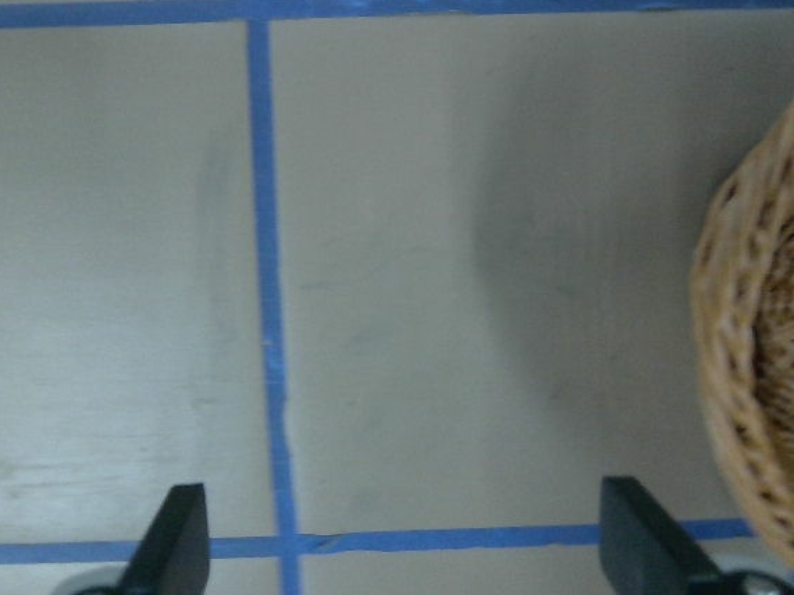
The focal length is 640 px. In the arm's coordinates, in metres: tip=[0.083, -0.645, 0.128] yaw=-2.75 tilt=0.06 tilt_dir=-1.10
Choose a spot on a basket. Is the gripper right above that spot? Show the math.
Basket: pixel (743, 271)
Going straight down, the gripper lands at: (382, 382)
Gap right in the image ≈ 0.116 m
Gap up in the image ≈ 0.051 m
Image right, in the arm's axes = (cos(yaw), sin(yaw)) = (cos(-2.75), sin(-2.75)) = (-0.924, -0.382)
Image up, in the arm's axes = (-sin(yaw), cos(yaw)) = (0.382, -0.924)
Move = gap right × image right + gap up × image up = 0.116 × (-0.924, -0.382) + 0.051 × (0.382, -0.924) = (-0.088, -0.091) m
Goal = tip + move = (0.083, -0.645) + (-0.088, -0.091) = (-0.005, -0.736) m
Length of the move = √((-0.088)² + (-0.091)²) = 0.127 m
Lined up (within 0.02 m)? 0.127 ≥ 0.02, so no
